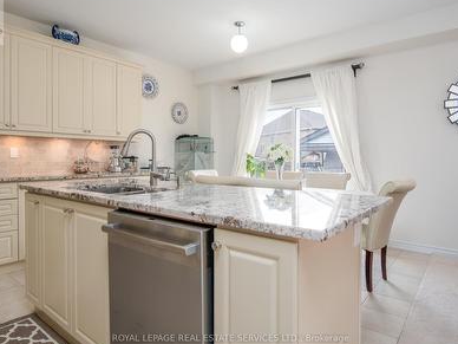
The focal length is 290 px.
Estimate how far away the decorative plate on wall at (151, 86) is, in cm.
472.7
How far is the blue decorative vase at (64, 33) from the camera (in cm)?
344.3
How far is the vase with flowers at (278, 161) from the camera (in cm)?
293.6
